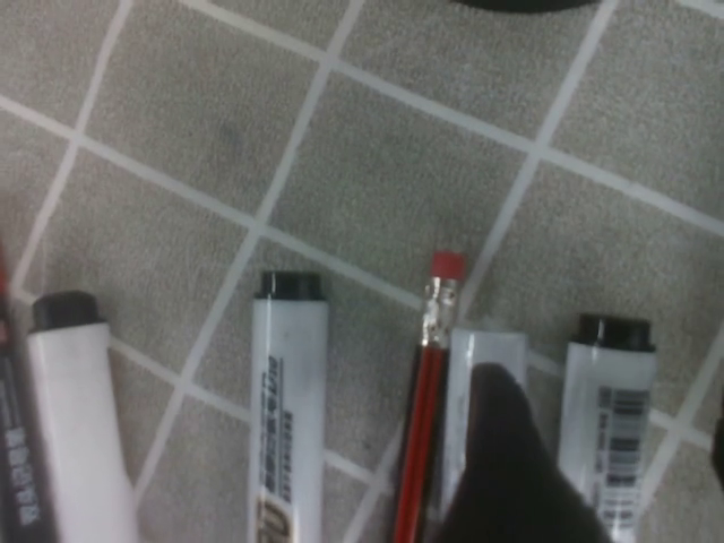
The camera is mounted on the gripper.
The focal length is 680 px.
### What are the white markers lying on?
A grey tiled surface

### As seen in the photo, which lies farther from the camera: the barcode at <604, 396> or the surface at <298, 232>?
The surface at <298, 232>, I'd say.

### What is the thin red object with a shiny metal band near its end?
It is a pencil with an eraser.

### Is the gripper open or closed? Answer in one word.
Open

